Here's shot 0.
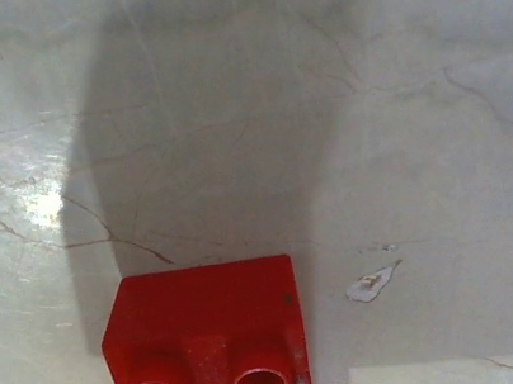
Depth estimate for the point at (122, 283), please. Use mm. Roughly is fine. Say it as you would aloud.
Eighty-nine millimetres

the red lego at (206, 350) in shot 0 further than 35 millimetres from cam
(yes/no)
Yes

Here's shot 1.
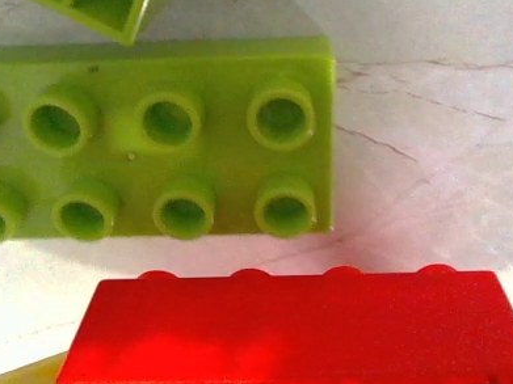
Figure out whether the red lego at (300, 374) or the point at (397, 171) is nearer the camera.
The red lego at (300, 374)

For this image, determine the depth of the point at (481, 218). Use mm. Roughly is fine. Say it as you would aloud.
Ninety-six millimetres

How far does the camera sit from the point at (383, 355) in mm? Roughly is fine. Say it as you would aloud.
Seventy millimetres

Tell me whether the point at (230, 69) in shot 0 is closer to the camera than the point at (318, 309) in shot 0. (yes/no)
Yes

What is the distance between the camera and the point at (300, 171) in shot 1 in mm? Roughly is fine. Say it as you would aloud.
Eighty millimetres

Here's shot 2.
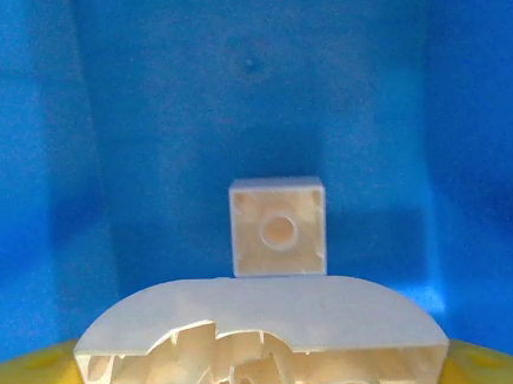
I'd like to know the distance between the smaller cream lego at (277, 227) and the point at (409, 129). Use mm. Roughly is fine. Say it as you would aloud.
Sixty-one millimetres

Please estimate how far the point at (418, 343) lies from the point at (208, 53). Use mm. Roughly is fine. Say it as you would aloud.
One hundred twenty-five millimetres

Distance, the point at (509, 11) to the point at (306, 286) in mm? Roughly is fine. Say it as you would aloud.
Eighty-four millimetres

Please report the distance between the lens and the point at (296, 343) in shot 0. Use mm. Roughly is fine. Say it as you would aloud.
Seventy-five millimetres

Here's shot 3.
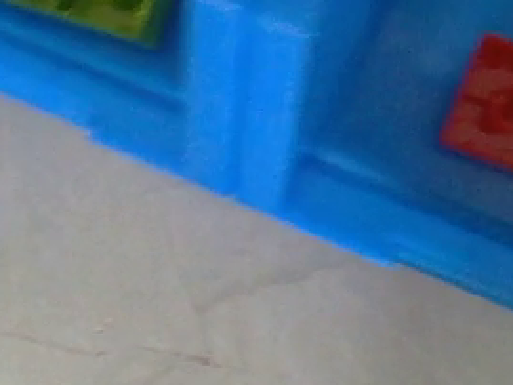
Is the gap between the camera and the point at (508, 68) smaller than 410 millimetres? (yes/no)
Yes

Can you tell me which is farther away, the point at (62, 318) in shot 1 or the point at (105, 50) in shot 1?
The point at (62, 318) in shot 1

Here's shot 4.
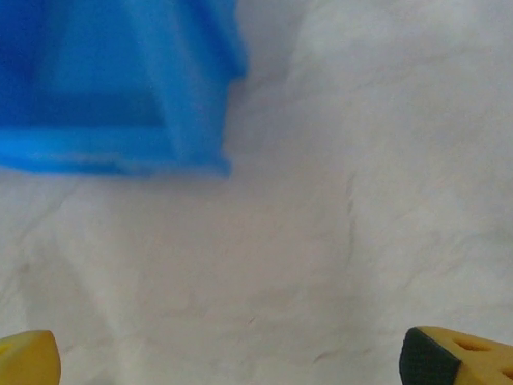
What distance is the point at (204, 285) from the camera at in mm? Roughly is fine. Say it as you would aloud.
Two hundred seven millimetres

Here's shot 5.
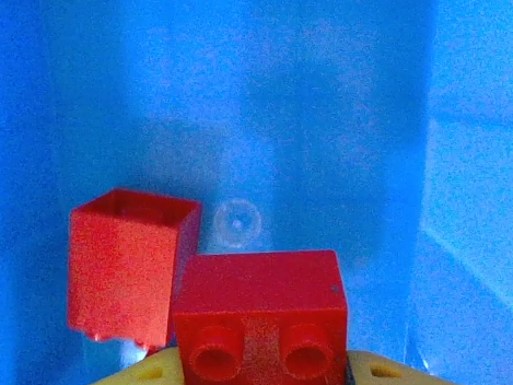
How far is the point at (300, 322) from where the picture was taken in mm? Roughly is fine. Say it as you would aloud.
Seventy-six millimetres

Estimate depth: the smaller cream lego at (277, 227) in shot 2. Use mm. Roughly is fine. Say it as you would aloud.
One hundred fifty-six millimetres

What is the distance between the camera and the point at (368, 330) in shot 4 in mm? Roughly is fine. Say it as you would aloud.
One hundred eighty-nine millimetres

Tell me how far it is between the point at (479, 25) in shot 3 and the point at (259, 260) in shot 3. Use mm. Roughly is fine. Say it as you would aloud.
Ninety-eight millimetres

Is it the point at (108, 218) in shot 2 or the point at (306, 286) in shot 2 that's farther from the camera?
The point at (108, 218) in shot 2

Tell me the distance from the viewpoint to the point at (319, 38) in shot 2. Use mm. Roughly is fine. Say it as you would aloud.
One hundred sixty-four millimetres

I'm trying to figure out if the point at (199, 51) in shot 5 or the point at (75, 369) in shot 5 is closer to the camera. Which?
The point at (199, 51) in shot 5

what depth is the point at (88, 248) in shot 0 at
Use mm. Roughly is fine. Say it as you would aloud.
Eighty-eight millimetres

